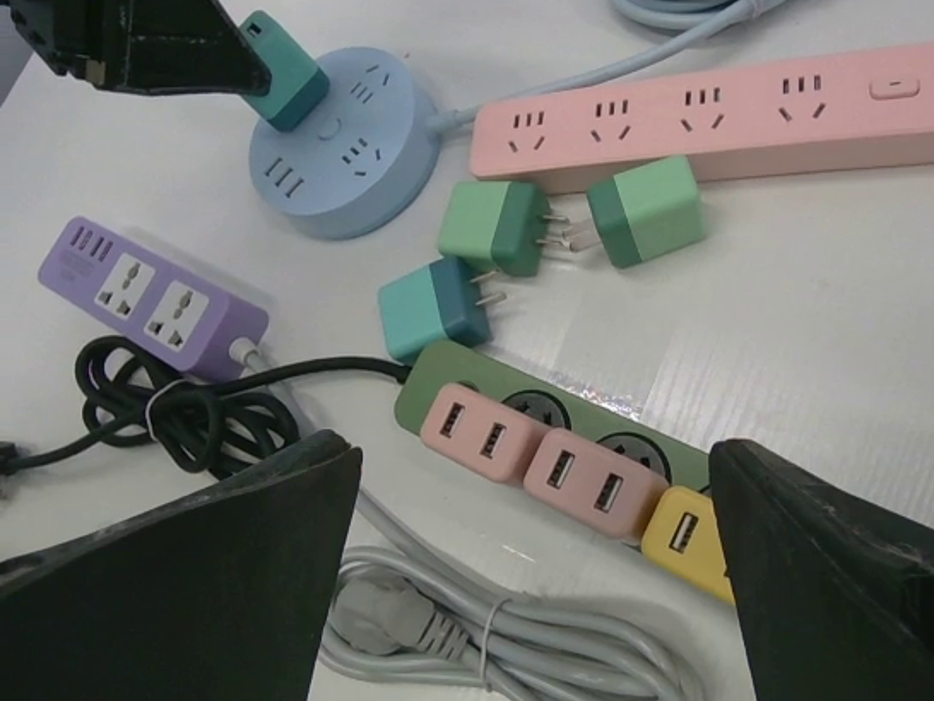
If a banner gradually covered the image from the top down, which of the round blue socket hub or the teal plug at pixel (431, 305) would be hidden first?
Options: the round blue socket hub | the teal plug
the round blue socket hub

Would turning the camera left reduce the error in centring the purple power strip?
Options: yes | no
yes

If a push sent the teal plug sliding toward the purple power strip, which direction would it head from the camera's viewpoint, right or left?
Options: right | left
left

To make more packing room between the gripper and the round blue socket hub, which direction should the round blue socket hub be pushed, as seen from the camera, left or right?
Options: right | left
left

